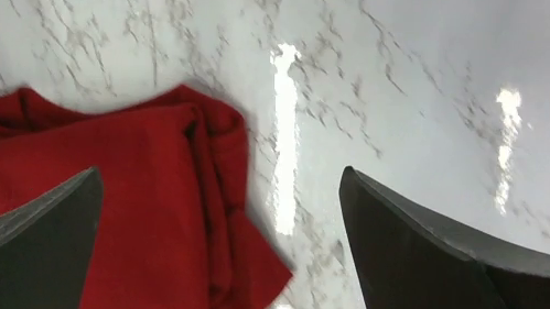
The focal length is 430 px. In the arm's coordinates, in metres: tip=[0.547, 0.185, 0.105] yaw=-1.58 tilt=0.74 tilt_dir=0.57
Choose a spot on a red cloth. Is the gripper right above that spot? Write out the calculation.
Red cloth: at (181, 273)
Spot straight below the gripper: (295, 121)
Error right in the picture: about -0.050 m
Error up in the picture: about -0.083 m
Picture right, in the arm's axes = (cos(yaw), sin(yaw)) = (cos(-1.58), sin(-1.58)) = (-0.009, -1.000)
Picture up, in the arm's axes = (-sin(yaw), cos(yaw)) = (1.000, -0.009)
Move = error right * picture right + error up * picture up = -0.050 * (-0.009, -1.000) + (-0.083) * (1.000, -0.009) = (-0.083, 0.051) m
Target = tip + move = (0.547, 0.185) + (-0.083, 0.051) = (0.464, 0.236) m
Distance to move = sqrt((-0.083)^2 + 0.051^2) = 0.097 m
Lined up (within 0.02 m)? 0.097 >= 0.02, so no
